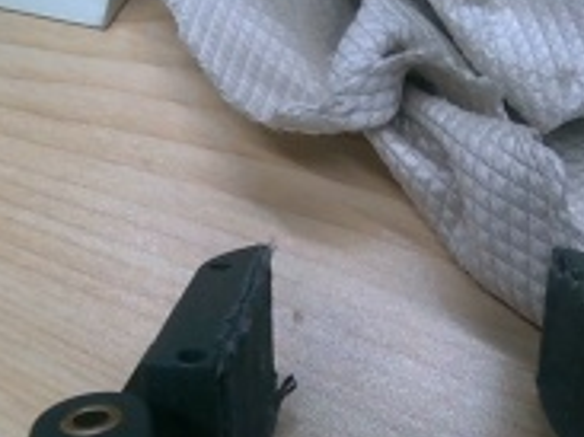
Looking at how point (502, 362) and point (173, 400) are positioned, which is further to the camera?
point (502, 362)

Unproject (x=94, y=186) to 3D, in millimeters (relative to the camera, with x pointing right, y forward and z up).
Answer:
(-38, 140, 6)

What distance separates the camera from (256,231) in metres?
0.131

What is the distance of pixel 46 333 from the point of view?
121mm

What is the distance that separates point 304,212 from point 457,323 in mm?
36

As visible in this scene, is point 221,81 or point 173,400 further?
point 221,81

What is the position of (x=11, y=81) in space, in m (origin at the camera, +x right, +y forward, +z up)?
(-0.060, 0.158, 0.029)

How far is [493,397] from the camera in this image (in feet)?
0.357

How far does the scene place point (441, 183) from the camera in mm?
125

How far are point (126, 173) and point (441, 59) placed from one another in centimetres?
6.4

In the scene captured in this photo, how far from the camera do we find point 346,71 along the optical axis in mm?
120

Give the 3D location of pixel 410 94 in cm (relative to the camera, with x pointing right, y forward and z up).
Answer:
(2.3, 13.3, 2.3)

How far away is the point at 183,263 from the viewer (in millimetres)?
128

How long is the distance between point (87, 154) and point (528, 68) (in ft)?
0.284

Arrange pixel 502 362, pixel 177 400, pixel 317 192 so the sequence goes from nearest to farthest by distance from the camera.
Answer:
pixel 177 400 < pixel 502 362 < pixel 317 192

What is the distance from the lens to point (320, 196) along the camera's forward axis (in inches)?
5.31

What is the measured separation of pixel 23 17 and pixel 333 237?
0.312 feet

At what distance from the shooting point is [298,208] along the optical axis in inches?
5.25

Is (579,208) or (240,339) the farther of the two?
(579,208)

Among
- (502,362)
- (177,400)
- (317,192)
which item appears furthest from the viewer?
(317,192)

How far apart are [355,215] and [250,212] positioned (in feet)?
0.066

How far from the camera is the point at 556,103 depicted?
0.402 feet

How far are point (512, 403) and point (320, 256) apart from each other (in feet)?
0.139
